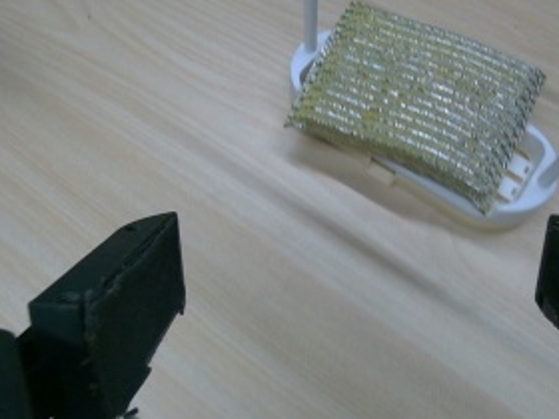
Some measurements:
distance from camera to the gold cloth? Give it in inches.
9.4

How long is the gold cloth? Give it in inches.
4.9

